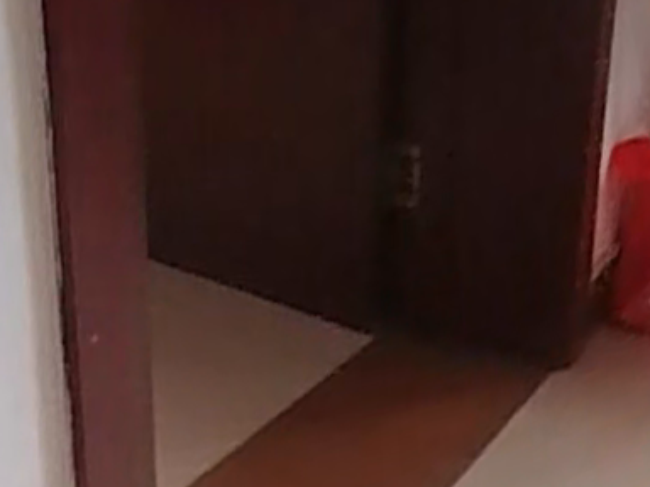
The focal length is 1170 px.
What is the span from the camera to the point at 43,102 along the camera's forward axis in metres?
0.697

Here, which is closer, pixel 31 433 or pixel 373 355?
pixel 31 433

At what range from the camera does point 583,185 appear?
1.778 metres

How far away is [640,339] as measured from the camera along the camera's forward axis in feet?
5.923

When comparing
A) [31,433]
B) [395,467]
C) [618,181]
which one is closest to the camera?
[31,433]

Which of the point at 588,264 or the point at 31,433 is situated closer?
the point at 31,433

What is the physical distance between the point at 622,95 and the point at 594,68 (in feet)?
0.885

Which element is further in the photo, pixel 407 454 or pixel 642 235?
pixel 642 235

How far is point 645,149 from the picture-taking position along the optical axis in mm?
1776

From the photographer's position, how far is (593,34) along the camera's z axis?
153.2 centimetres

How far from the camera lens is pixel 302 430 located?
1457 mm

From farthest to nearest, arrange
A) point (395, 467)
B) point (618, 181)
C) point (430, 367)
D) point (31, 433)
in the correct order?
1. point (618, 181)
2. point (430, 367)
3. point (395, 467)
4. point (31, 433)

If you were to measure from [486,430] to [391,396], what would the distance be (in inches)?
5.17

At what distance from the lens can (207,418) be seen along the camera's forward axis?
1.534 meters

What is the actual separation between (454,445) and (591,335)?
413 mm

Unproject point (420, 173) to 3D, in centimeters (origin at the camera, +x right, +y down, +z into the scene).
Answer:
(14.1, -10.4, 172.1)

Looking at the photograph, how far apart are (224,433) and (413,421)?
0.245 m

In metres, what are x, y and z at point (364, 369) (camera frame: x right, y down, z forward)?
(0.055, 0.173, 1.604)

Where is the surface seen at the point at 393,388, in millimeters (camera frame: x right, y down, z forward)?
(91, 192, 1552)

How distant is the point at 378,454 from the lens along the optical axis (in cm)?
142.2

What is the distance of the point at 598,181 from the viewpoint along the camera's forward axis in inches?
68.52

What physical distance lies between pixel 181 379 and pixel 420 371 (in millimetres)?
318

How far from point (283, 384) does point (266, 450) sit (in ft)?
0.702
